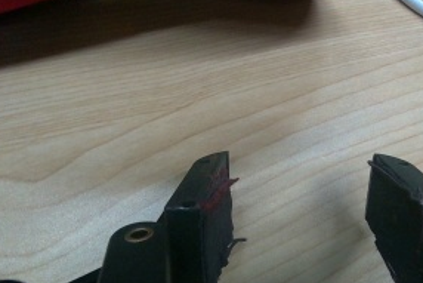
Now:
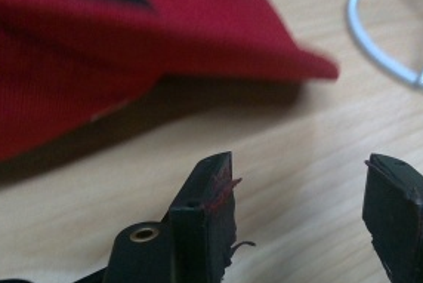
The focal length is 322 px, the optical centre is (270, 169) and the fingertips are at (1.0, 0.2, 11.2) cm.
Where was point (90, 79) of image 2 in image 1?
out of view
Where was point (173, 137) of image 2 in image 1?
[161, 44]
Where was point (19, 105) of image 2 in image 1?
out of view
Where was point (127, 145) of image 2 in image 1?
[105, 47]
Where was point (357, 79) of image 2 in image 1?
[375, 7]
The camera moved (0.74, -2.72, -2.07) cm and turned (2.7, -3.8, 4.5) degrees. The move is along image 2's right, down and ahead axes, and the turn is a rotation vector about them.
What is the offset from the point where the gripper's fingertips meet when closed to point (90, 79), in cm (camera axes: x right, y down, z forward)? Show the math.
In image 1: out of view, so can't triangulate
Depth by eye ≈ 13.6 cm
Right of the camera = (x - centre x) · depth / focal length = (90 - 270) · 13.6 / 322 = -7.6 cm
Down from the camera = (y - centre y) · depth / focal length = (79 - 169) · 13.6 / 322 = -3.8 cm
Offset = (right, down, depth) - fingertips = (-7.6, -3.8, 13.6) - (1.0, 0.2, 11.2) = (-8.6, -4.0, 2.4) cm
If I closed now, would that point be between the fingertips? no
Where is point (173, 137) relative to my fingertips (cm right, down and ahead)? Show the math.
In image 1: (161, 44)
Lens distortion: small
With the camera's turn undone = (161, 44) rotated by (-2.7, 3.8, -4.5) degrees = (177, 71)
Disparity in y = 71 - 137 = -66 px
Pixels from centre = 71 - 169 = -98 px
Depth = (focal length · move down - pixels from centre · move ahead) / disparity = (322 · (-2.72) - (-98) · (-2.07)) / (-66) = (-875.84 - 202.86) / (-66) = -1078.7 / (-66) = 16.3 cm
Right of the camera = (x - centre x) · depth / focal length = (173 - 270) · 16.3 / 322 = -4.9 cm
Down from the camera = (y - centre y) · depth / focal length = (137 - 169) · 16.3 / 322 = -1.6 cm
Offset = (right, down, depth) - fingertips = (-4.9, -1.6, 16.3) - (1.0, 0.2, 11.2) = (-5.9, -1.8, 5.1) cm
If I closed now, would that point be between the fingertips? no
